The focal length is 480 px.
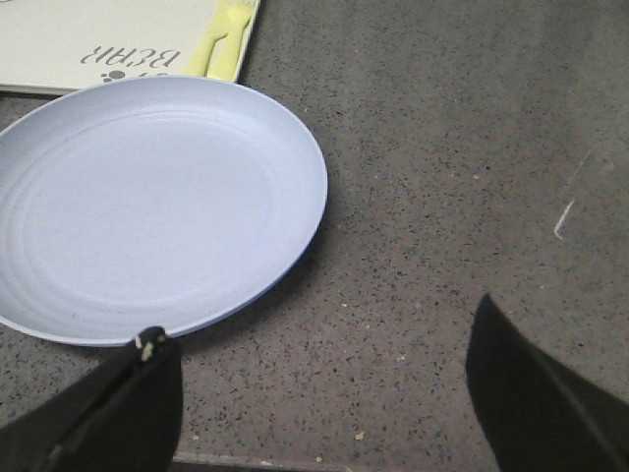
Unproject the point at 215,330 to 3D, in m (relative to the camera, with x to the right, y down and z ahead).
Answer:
(-0.053, 0.059, 0.270)

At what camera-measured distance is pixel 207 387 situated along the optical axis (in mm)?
249

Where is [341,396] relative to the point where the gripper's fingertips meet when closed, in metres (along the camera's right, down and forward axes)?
(0.012, 0.056, 0.131)

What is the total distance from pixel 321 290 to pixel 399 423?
0.085 metres

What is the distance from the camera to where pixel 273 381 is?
252mm

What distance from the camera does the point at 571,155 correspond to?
1.220 feet

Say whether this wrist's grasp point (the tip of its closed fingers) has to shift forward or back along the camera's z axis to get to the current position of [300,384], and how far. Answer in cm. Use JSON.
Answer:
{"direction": "forward", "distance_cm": 13.4}

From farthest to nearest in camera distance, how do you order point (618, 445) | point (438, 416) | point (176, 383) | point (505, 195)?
point (505, 195), point (438, 416), point (176, 383), point (618, 445)

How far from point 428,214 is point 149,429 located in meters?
0.262

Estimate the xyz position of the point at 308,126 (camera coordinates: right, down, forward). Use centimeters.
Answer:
(-0.3, -7.9, 38.7)

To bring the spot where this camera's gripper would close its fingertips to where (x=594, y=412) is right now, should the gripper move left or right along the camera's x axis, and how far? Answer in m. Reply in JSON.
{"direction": "right", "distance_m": 0.040}

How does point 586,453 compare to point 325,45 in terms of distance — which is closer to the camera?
point 586,453

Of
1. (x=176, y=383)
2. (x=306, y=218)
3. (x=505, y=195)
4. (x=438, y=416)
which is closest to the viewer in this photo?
(x=176, y=383)

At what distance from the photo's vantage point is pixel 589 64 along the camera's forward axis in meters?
0.455

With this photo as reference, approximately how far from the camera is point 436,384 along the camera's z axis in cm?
25.4

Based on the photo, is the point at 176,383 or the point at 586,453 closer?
the point at 586,453

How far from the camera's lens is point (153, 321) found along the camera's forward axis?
26.3 centimetres

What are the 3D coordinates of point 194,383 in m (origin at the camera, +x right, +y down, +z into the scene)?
(-0.060, 0.082, 0.250)

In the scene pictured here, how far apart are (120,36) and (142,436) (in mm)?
450

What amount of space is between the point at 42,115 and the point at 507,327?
1.125 feet

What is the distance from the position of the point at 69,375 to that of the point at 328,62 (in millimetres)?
329

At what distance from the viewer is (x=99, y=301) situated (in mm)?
279

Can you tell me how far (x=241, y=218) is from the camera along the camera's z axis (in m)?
0.319

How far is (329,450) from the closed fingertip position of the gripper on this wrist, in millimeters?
137

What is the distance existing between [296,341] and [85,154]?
0.696 ft

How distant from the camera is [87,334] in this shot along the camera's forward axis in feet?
0.807

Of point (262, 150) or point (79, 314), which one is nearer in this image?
point (79, 314)
